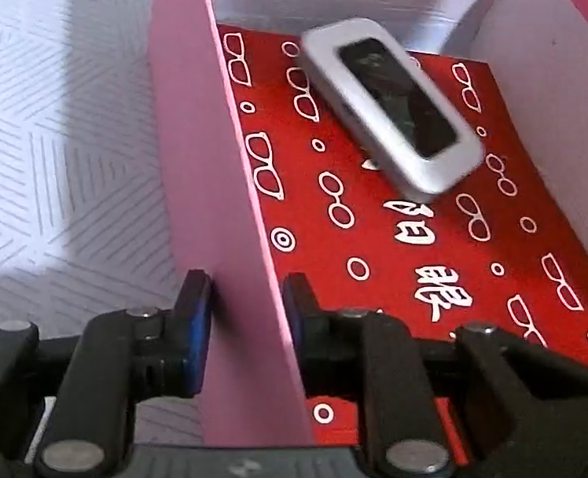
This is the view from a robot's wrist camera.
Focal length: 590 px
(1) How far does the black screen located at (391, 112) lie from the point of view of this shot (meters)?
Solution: About 0.270 m.
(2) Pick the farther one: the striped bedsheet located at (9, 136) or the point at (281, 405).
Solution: The striped bedsheet located at (9, 136).
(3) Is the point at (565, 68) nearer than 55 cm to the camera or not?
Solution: Yes.
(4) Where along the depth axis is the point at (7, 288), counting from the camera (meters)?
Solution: About 0.210 m.
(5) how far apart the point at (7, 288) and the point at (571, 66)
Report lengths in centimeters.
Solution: About 28.9 cm.
